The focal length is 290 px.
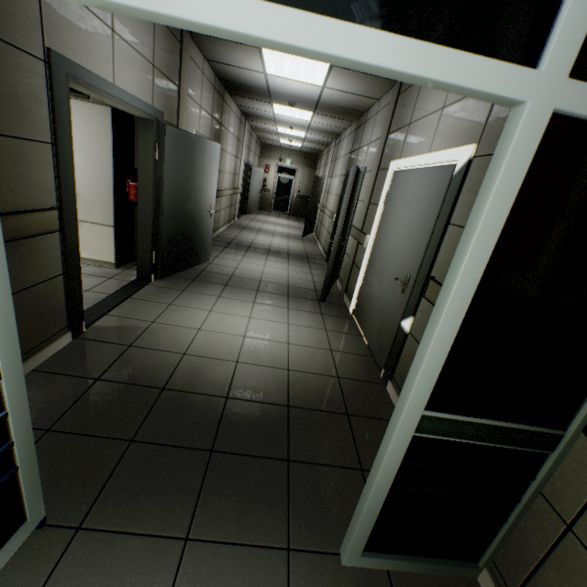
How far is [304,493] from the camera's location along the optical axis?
68.5 inches

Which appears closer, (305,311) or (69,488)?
(69,488)

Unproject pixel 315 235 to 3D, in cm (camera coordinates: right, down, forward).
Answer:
(79, -213, 1072)

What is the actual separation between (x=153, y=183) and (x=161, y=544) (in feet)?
12.1

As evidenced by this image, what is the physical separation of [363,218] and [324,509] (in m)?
3.98

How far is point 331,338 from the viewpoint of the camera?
11.9 ft

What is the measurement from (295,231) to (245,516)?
1039 centimetres

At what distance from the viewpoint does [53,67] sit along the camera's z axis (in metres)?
1.96

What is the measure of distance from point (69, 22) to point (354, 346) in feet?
12.3

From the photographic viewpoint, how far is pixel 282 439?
2072mm

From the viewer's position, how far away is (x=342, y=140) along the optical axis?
833cm

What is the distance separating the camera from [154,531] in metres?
1.42

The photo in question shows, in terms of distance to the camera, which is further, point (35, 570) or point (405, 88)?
point (405, 88)

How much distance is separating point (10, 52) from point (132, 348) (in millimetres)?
2156

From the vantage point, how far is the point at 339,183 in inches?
298

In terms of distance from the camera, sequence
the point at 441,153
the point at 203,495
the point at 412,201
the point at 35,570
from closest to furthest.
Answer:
the point at 35,570 → the point at 203,495 → the point at 441,153 → the point at 412,201

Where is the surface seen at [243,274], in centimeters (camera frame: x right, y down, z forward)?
(-90, -34, 530)

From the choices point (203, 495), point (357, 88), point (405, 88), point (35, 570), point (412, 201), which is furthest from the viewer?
point (357, 88)

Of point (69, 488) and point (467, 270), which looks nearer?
point (467, 270)

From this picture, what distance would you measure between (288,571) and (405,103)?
4.68 m

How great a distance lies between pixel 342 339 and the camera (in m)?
3.67

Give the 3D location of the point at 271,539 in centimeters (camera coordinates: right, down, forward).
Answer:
(-11, 125, 149)

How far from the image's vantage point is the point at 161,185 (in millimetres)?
3832
